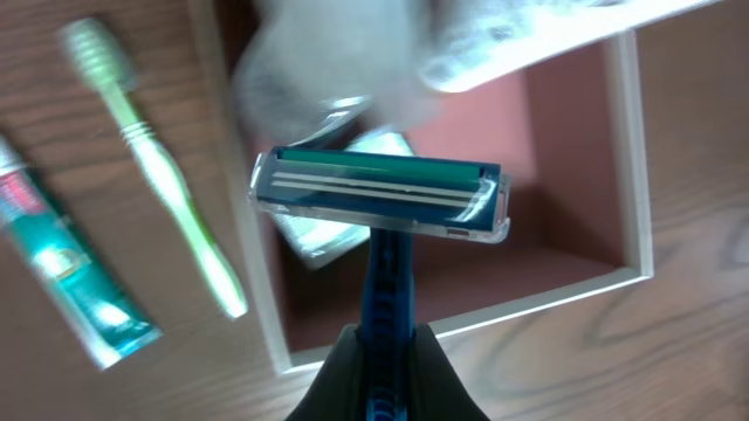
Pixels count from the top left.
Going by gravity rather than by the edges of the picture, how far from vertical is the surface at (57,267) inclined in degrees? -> 84
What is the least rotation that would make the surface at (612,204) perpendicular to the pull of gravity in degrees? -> 89
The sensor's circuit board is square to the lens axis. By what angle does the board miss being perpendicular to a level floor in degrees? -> 79
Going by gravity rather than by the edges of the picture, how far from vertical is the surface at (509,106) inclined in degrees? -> 89
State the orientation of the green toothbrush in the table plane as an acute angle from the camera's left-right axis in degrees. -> 67
